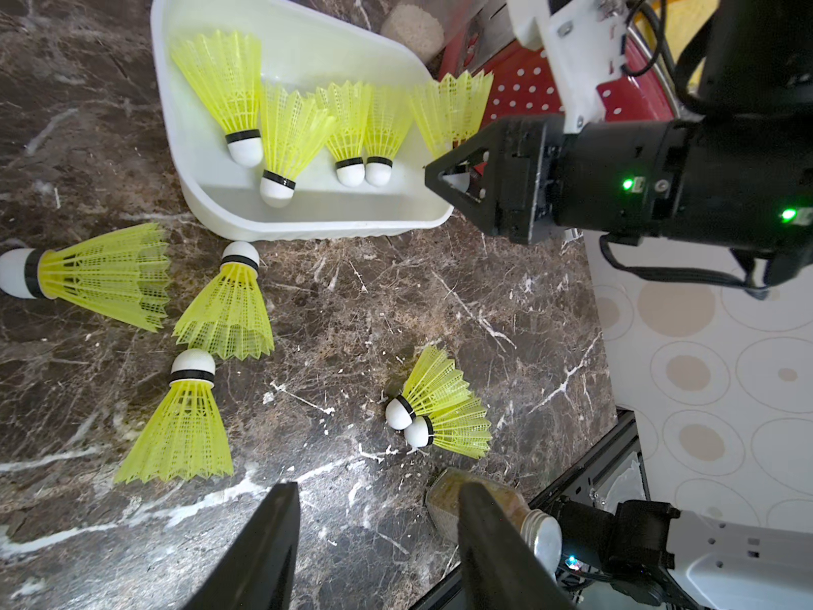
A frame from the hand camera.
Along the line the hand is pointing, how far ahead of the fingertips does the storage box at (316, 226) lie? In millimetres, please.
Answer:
177 mm
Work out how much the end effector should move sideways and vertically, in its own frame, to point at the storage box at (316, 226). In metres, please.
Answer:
Left by 0.043 m, up by 0.025 m
